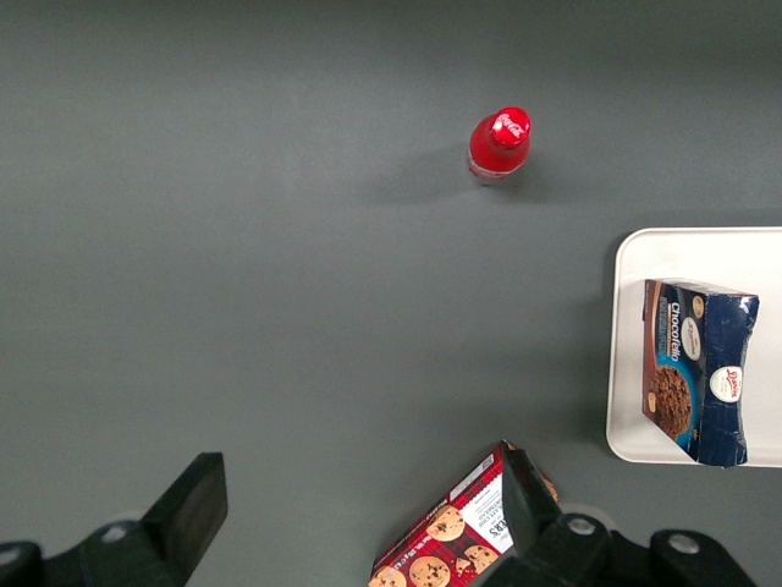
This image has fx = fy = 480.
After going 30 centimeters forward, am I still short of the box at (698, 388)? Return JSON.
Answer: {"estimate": false}
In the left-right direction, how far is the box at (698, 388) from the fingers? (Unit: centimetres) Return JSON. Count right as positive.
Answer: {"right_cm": 27.5}
